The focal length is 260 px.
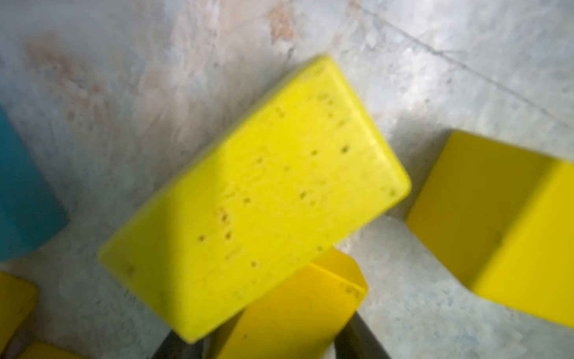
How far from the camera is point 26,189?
0.067 meters

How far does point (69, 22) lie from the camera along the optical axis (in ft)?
0.202

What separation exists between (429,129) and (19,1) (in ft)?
0.368

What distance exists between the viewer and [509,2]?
68 millimetres

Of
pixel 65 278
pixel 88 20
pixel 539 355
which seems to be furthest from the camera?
pixel 539 355

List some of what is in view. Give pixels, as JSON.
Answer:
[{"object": "paler yellow block", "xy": [258, 194]}, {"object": "yellow bar", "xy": [301, 301]}]

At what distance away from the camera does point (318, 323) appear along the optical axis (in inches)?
2.96

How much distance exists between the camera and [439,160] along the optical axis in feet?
0.258

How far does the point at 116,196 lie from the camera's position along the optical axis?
0.078m

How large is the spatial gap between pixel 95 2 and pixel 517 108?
115mm

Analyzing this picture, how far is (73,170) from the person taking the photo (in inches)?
2.92

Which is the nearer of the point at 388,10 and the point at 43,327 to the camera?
the point at 388,10

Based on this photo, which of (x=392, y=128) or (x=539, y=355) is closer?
(x=392, y=128)

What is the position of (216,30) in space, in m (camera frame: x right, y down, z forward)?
(-0.018, -0.036, 0.065)

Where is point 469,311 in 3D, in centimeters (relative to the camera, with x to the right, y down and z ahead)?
(6.3, 4.3, 10.1)

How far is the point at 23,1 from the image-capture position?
59 millimetres

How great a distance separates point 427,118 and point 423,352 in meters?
0.082

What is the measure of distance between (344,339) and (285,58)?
74 mm
